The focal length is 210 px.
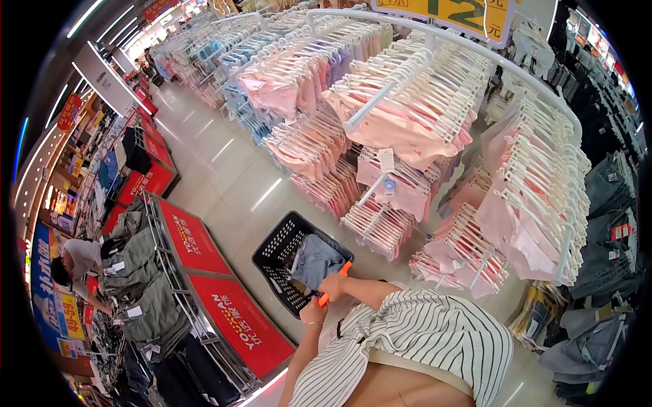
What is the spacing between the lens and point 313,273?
115.0 centimetres

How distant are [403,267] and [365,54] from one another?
1.347 meters

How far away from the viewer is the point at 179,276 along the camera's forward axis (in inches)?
33.27

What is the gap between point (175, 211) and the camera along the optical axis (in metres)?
1.330

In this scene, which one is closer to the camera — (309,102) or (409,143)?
(409,143)

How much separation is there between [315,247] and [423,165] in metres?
0.900

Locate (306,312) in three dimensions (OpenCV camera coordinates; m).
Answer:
(-0.089, 0.328, 0.577)

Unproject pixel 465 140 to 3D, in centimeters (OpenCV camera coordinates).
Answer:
(25.4, -12.7, 33.3)

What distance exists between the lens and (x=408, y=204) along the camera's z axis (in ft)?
2.490

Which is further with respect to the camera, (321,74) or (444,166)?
(444,166)

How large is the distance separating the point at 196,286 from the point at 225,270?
0.465 metres

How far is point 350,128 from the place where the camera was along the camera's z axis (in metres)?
0.485

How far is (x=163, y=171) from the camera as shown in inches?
71.82

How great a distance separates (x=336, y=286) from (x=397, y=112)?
0.483 m

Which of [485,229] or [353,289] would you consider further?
[353,289]

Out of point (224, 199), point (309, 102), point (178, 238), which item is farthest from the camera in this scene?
point (224, 199)

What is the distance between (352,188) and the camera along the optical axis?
3.779 feet

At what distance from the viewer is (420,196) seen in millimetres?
645

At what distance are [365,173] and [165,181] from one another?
2.402 metres

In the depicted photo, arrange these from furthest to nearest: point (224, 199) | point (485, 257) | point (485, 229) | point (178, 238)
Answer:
point (224, 199), point (178, 238), point (485, 257), point (485, 229)

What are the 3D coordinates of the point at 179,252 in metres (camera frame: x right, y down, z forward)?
(-0.938, 0.278, 0.973)

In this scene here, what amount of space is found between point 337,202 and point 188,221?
4.194ft

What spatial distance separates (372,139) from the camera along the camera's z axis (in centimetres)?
47.5
